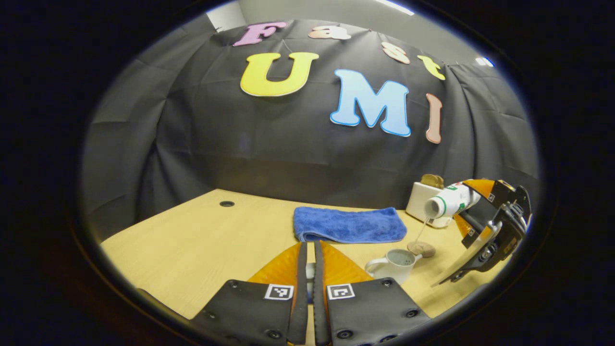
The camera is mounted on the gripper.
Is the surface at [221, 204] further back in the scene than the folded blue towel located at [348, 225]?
Yes

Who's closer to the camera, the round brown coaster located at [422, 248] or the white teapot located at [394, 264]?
The white teapot

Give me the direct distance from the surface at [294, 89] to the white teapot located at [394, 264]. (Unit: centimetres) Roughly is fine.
Approx. 73 centimeters

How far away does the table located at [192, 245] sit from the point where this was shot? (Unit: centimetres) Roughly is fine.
Approx. 23 centimeters

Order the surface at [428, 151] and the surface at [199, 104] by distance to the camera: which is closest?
The surface at [199, 104]

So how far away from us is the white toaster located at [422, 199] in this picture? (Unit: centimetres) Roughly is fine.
Approx. 56 centimeters

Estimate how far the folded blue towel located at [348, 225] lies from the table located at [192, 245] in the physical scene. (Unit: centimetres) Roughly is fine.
Approx. 42 centimeters

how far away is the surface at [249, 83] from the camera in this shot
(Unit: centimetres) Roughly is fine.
Approx. 53 centimeters

